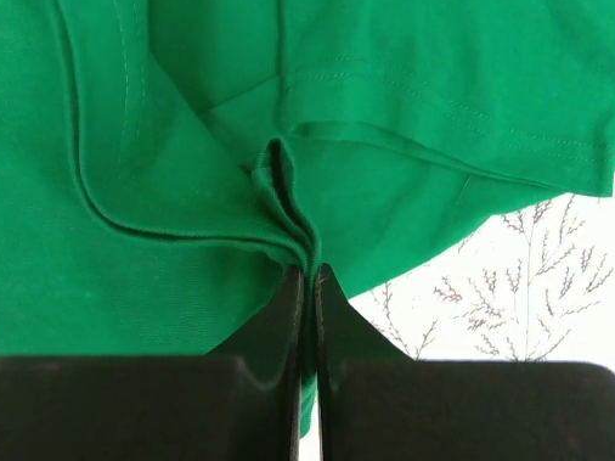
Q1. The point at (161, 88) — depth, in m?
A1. 0.168 metres

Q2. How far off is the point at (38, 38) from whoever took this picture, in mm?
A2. 165 millimetres

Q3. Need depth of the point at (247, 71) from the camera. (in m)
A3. 0.186 metres

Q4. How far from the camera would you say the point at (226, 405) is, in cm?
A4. 3.6 centimetres

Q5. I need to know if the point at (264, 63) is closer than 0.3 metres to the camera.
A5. yes

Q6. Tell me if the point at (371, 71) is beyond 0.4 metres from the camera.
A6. no

